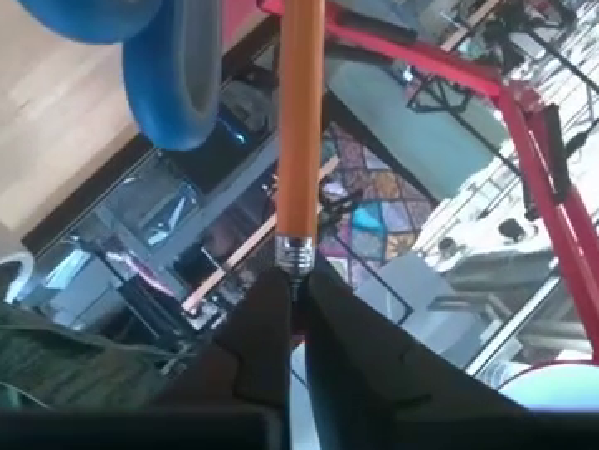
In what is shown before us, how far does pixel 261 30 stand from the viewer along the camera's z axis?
0.537 m

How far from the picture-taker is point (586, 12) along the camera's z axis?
10.582 ft

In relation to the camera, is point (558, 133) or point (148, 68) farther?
point (558, 133)

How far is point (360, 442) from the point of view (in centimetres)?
6.8

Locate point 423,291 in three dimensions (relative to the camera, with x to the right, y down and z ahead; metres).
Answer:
(0.730, 0.395, 3.361)

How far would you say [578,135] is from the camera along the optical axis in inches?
126.51

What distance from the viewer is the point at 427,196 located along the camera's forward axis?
342.4 cm

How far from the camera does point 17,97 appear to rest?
303 mm

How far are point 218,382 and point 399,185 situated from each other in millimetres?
3485

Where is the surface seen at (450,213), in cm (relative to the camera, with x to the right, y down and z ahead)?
(89.2, -7.3, 338.2)

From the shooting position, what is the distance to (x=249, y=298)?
8.9 centimetres

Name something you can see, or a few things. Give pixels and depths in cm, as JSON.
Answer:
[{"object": "orange pencil", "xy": [299, 78], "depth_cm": 9.6}]

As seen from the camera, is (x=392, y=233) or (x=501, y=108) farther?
(x=392, y=233)

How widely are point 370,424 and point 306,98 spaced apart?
5.7 cm

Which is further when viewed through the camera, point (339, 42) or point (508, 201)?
point (508, 201)

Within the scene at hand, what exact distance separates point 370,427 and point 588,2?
3.768 metres

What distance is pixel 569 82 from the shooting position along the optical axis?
3.234m

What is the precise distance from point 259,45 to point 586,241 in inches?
13.51
